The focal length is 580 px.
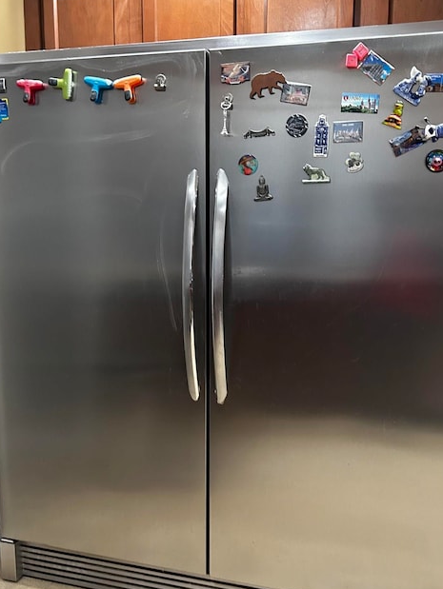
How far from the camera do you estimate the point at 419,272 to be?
60.7 inches

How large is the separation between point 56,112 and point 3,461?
1171 millimetres

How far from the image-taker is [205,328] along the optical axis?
67.2 inches

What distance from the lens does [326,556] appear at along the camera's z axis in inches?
67.2

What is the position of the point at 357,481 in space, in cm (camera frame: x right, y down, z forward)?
(39, 54, 165)

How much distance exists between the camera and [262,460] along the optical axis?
5.67 ft

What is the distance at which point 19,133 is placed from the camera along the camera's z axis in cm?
183

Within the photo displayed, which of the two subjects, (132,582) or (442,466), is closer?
(442,466)

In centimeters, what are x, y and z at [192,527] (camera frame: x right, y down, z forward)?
(-9, 74, 183)

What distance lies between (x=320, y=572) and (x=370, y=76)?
1414 millimetres

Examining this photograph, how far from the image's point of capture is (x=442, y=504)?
5.24 feet

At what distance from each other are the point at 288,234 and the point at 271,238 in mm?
49

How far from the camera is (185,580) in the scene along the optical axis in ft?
6.24

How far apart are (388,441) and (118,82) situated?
1278 millimetres

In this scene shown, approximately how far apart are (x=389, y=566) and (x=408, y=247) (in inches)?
36.1

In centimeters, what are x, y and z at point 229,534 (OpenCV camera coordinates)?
(2, 74, 179)

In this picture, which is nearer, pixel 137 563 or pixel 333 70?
pixel 333 70

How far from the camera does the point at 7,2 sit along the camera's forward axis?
7.08 feet

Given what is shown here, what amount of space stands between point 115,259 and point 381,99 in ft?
2.87

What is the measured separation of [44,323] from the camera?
188 centimetres
